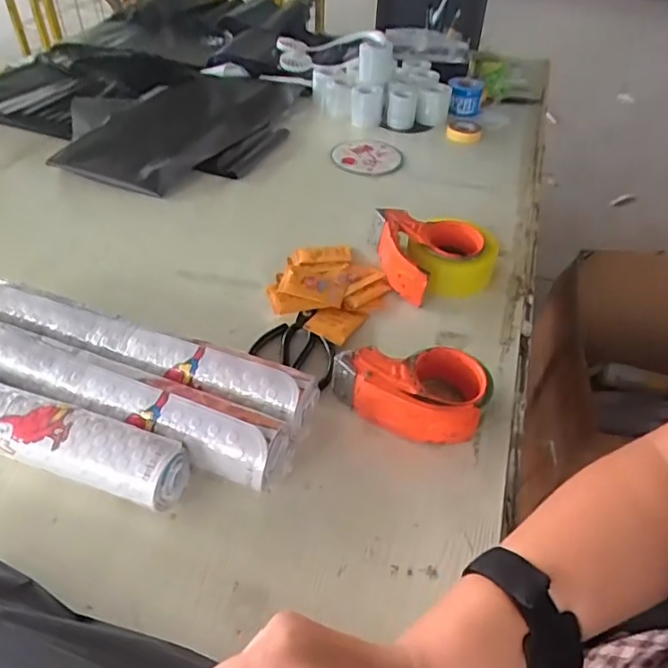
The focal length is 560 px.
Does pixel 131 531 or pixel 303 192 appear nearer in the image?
pixel 131 531

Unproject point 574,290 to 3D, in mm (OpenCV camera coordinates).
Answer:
(594, -107, 1389)

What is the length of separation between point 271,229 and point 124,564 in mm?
656

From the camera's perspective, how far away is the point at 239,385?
1.867ft

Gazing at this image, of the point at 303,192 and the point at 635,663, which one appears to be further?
the point at 303,192

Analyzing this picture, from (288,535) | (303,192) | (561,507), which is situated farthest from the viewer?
(303,192)

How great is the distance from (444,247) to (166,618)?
583 mm

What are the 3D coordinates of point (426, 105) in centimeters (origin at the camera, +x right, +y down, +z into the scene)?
(19.9, -49.1, 120.6)

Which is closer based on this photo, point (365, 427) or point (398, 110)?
point (365, 427)

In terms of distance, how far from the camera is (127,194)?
94.6 cm

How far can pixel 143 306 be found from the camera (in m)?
0.783

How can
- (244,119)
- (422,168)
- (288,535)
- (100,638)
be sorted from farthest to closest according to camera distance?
(244,119), (422,168), (288,535), (100,638)

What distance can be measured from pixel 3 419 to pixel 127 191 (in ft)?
1.744

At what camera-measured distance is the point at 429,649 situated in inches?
11.55

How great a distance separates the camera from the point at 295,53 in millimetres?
1353

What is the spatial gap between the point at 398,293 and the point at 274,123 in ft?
2.032

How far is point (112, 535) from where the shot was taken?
512 millimetres

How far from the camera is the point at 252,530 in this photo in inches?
20.26

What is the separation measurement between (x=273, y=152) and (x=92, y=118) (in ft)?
1.120

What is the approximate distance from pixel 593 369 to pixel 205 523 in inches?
50.66

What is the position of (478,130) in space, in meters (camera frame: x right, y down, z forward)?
(0.312, -0.439, 1.211)

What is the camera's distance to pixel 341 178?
1.014 meters

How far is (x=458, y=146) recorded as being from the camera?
117.2cm
